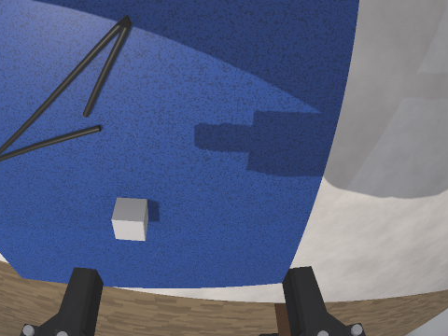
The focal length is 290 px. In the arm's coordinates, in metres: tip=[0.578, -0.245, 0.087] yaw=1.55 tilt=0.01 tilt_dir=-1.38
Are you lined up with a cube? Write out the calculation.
Cube: pixel (129, 218)
Where the gripper would land: (192, 120)
Offset right in the picture ≈ -0.055 m
Offset up in the picture ≈ -0.083 m
Picture right, in the arm's axes = (cos(yaw), sin(yaw)) = (cos(1.55), sin(1.55)) = (0.021, 1.000)
Picture up, in the arm's axes = (-sin(yaw), cos(yaw)) = (-1.000, 0.021)
Move = offset right × picture right + offset up × picture up = -0.055 × (0.021, 1.000) + (-0.083) × (-1.000, 0.021) = (0.082, -0.057) m
New position = tip + move = (0.578, -0.245) + (0.082, -0.057) = (0.660, -0.302) m
Length of the move = √(0.082² + (-0.057)²) = 0.100 m
Lined up (within 0.02 m)? 0.100 ≥ 0.02, so no
